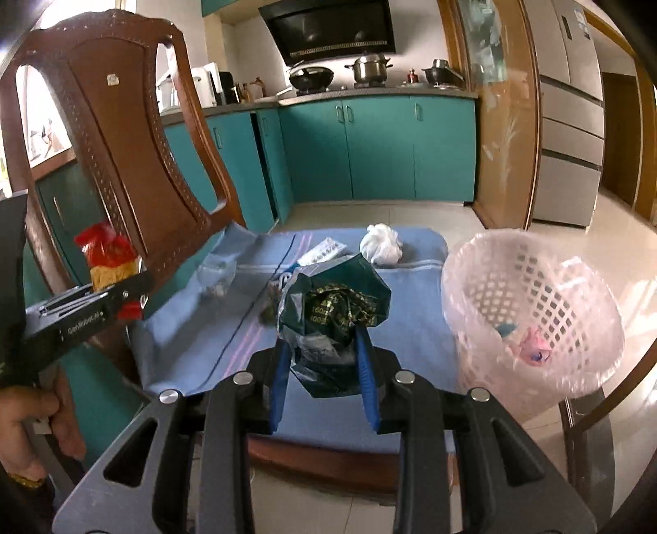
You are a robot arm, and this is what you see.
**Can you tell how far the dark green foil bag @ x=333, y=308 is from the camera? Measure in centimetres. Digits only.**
11.2

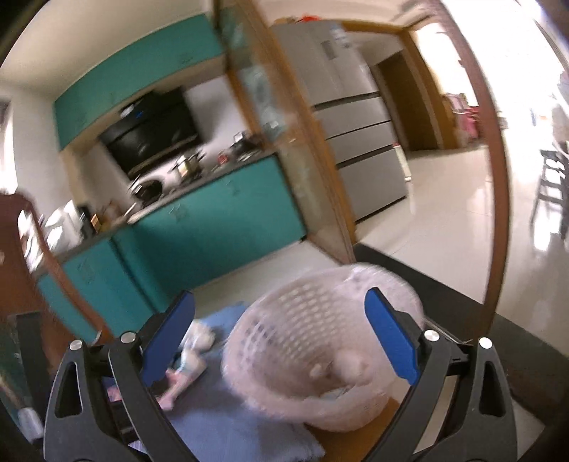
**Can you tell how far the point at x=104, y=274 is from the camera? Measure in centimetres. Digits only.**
90.8

